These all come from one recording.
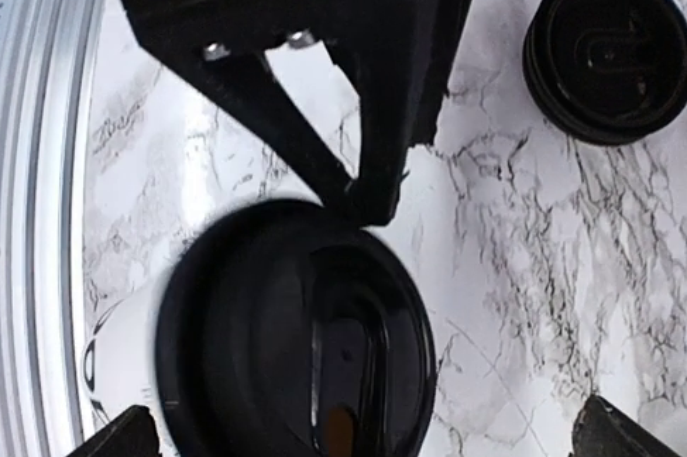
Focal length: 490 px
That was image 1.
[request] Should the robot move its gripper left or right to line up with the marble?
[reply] right
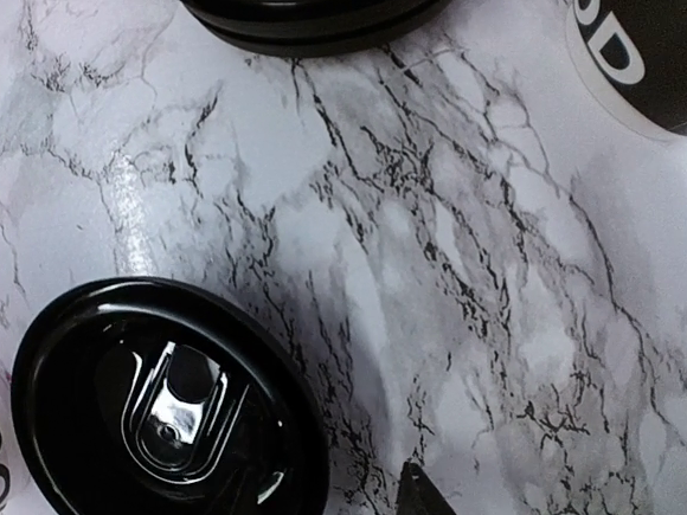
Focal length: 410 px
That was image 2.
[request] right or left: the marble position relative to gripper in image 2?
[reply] right
